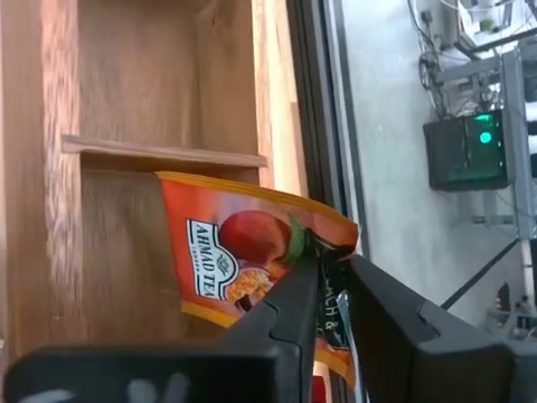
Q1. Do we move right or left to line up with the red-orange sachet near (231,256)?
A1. Left

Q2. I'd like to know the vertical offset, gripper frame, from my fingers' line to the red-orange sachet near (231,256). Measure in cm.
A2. 0.3 centimeters up

